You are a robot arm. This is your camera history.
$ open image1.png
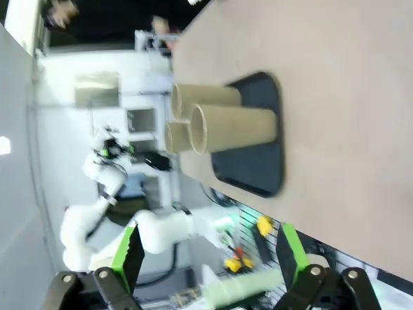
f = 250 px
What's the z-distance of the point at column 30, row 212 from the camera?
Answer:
~313.7 cm
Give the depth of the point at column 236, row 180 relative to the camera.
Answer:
~67.2 cm
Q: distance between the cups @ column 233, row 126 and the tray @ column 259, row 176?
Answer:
~17.7 cm
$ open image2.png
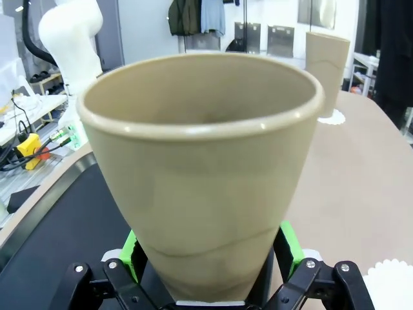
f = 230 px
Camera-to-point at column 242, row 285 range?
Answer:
~10.4 cm
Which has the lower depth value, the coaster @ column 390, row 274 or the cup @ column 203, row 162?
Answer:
The cup
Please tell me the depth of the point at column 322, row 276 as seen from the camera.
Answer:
~8.7 cm
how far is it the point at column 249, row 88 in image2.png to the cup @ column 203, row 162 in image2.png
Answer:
~6.0 cm
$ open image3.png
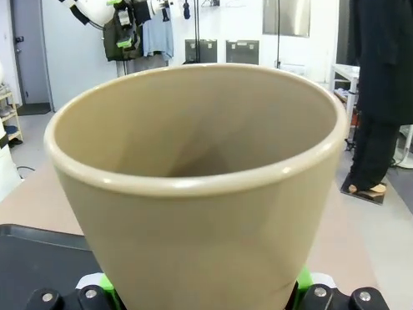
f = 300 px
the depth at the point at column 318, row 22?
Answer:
~342.4 cm
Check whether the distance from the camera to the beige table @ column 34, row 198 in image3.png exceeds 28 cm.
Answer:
Yes
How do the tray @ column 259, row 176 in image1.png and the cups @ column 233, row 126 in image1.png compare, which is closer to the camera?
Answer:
The cups
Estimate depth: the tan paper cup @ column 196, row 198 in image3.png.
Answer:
~5.2 cm
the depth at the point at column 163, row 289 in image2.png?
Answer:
~16.7 cm
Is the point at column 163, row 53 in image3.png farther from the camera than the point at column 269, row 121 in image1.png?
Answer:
Yes
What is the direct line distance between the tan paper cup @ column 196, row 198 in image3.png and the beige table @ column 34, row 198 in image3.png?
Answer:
~51.8 cm
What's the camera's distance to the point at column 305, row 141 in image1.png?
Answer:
~41.6 cm
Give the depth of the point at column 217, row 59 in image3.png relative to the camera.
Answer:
~371.7 cm
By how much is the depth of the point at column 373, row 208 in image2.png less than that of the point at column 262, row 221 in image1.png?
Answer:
56.7 cm
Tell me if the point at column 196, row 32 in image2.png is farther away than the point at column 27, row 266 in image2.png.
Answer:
Yes
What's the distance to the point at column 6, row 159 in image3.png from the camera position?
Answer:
~62.4 cm
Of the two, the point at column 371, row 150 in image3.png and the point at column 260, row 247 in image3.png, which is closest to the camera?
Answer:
The point at column 260, row 247 in image3.png
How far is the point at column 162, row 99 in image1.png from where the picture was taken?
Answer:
~433.4 cm
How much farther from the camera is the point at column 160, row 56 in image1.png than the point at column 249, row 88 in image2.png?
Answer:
419.6 cm
